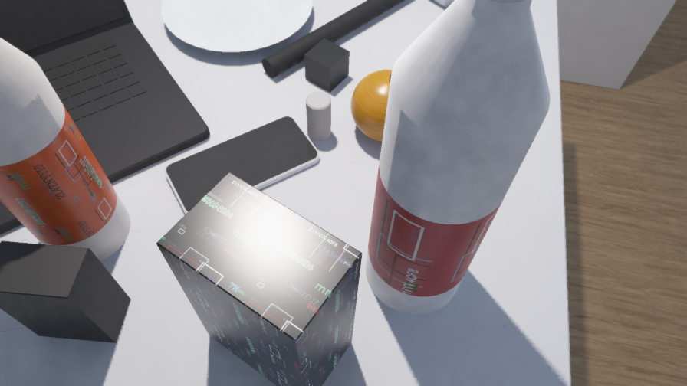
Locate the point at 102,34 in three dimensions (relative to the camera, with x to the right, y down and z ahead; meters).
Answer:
(-0.300, -0.197, 0.633)

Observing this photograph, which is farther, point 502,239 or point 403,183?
point 502,239

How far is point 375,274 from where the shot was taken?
1.421 feet

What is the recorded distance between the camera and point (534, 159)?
21.76 inches

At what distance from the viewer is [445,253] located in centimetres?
35.4

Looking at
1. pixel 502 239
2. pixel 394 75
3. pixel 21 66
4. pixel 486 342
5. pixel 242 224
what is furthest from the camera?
pixel 502 239

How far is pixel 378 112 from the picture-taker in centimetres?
50.9

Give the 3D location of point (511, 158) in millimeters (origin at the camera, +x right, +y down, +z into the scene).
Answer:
(90, -19, 274)

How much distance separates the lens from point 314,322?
28.3 cm

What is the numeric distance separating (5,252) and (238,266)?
0.654 ft

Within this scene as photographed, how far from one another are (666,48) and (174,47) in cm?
178.3

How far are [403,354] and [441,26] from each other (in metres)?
0.283

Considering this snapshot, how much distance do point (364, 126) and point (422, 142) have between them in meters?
0.261

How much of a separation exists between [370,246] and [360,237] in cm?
7.1

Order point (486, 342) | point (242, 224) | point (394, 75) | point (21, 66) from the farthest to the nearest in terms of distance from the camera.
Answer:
point (486, 342) > point (21, 66) > point (242, 224) > point (394, 75)

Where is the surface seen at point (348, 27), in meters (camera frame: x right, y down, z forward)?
(0.006, -0.210, 0.644)

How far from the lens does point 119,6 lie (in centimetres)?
63.1

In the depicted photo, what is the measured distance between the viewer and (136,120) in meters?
0.554

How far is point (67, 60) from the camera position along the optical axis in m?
0.604

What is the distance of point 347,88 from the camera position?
60.7cm

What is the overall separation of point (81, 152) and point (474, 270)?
13.85 inches

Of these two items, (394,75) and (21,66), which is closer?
(394,75)
